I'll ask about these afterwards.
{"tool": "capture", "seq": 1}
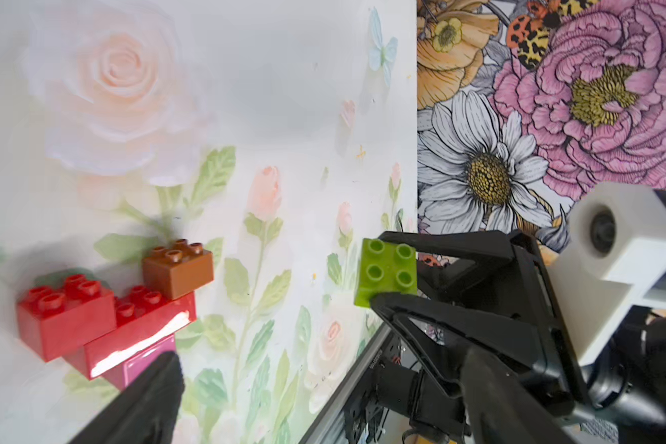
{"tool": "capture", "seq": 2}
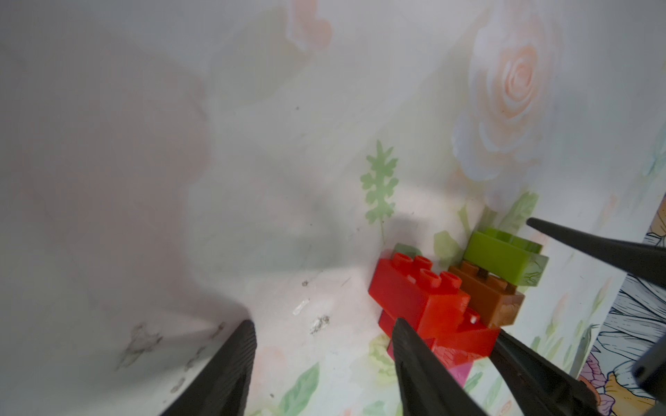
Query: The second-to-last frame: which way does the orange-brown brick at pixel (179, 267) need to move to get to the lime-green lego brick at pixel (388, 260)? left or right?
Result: right
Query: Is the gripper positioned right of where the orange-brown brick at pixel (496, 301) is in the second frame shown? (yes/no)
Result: no
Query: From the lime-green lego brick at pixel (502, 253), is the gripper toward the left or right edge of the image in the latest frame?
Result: left
